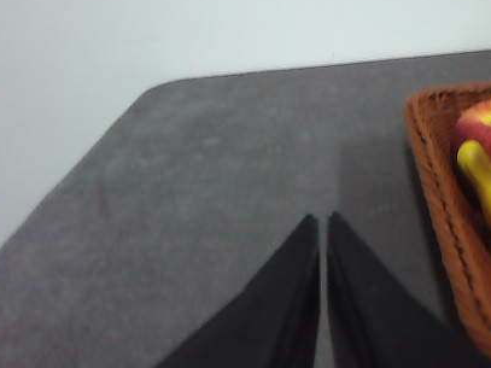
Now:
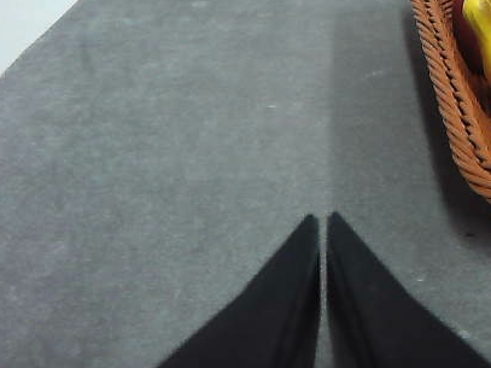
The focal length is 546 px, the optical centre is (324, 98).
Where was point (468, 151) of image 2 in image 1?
[472, 308]
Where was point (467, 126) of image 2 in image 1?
[469, 279]
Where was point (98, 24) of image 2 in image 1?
[115, 166]
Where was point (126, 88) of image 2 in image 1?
[141, 234]
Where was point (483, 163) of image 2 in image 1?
[486, 322]
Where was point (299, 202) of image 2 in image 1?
hidden
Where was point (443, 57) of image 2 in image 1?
[443, 203]
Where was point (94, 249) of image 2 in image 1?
out of view
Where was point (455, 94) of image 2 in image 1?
[456, 244]
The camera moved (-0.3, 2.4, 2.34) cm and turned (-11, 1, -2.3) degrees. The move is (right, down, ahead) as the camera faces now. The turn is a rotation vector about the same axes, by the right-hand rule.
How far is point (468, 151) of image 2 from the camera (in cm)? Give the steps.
In image 1: (472, 308)
Lens distortion: small
Without the rotation = (472, 308) rotated by (11, -1, 2.3) degrees = (448, 199)
Disparity in y = 199 - 151 = 48 px
Pixels from centre = 199 - 98 = 101 px
Depth = (focal length × move down - pixels from centre × move ahead) / disparity = (546 × 2.4 - 101 × 2.34) / 48 = (1310.4 - 236.34) / 48 = 1074.06 / 48 = 22.4 cm
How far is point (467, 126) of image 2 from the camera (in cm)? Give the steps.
In image 1: (469, 279)
Lens distortion: small
Without the rotation = (469, 279) rotated by (11, -1, 2.3) degrees = (448, 173)
Disparity in y = 173 - 126 = 47 px
Pixels from centre = 173 - 98 = 75 px
Depth = (focal length × move down - pixels from centre × move ahead) / disparity = (546 × 2.4 - 75 × 2.34) / 47 = (1310.4 - 175.5) / 47 = 1134.9 / 47 = 24.1 cm
